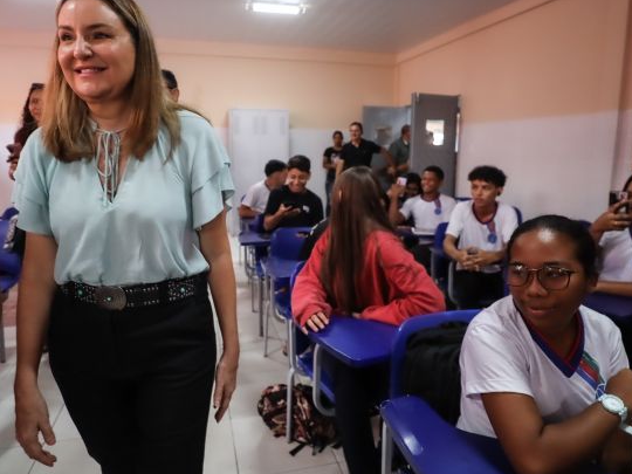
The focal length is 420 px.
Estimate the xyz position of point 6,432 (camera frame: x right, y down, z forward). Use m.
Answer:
(-1.60, 1.01, 2.16)

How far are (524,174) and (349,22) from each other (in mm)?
3163

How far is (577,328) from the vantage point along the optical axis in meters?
1.14

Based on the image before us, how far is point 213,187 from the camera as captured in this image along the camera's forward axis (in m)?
0.99

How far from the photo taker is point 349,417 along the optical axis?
1.59 metres

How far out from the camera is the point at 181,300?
0.98 m

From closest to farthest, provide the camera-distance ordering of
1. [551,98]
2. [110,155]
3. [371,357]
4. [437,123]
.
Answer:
[110,155], [371,357], [551,98], [437,123]

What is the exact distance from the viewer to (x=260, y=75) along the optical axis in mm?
7263

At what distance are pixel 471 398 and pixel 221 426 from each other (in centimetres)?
161

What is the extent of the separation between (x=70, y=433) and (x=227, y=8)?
4.99 metres

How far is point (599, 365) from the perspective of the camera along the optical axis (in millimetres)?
1132

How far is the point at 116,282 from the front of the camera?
919 millimetres

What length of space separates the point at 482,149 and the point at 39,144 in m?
5.67

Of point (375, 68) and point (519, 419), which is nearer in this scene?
point (519, 419)

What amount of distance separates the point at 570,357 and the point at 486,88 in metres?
5.23

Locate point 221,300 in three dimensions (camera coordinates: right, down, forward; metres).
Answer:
(-0.25, 0.16, 1.10)

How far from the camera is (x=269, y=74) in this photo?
730cm

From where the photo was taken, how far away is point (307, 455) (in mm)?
2086

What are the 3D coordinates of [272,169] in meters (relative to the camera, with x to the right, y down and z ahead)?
(-0.45, -0.70, 4.23)

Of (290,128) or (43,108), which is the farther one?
(290,128)

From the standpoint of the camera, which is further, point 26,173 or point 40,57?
point 40,57

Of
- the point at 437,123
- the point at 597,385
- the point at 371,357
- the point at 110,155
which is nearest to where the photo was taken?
the point at 110,155

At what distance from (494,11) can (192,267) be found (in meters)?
5.76
